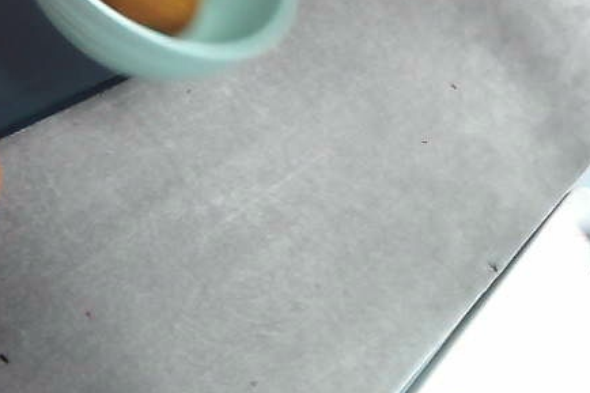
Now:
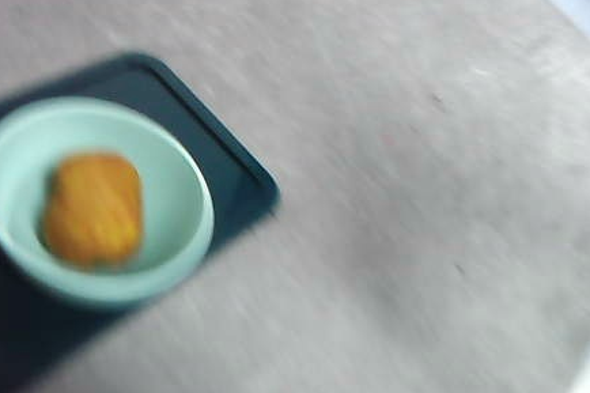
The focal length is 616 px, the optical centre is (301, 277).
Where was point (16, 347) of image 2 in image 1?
[8, 94]
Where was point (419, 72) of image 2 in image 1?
out of view
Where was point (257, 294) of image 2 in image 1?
[248, 82]
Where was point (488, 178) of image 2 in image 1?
[490, 6]
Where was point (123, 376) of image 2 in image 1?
[113, 136]
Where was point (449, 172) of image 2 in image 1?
out of view
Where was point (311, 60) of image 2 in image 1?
out of view
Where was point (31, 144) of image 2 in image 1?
out of view
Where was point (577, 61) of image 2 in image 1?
out of view
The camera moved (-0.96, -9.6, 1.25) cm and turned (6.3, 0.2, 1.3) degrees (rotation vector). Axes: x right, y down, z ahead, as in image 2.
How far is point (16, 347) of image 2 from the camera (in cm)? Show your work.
Same point in image 1: (8, 94)
Lens distortion: small
Corrected for the turn = (8, 94) rotated by (-6.3, -0.2, -1.3) degrees = (10, 172)
Parallax in y = 172 - 347 = -175 px
Pixels from centre = 172 - 277 = -105 px
Depth = (focal length · move down - pixels from centre · move ahead) / parallax = (616 · (-9.6) - (-105) · 1.25) / (-175) = (-5913.6 - (-131.25)) / (-175) = -5782.35 / (-175) = 33.0 cm
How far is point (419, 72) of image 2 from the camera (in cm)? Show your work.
Same point in image 1: out of view, so can't triangulate
Estimated depth ≈ 62.8 cm
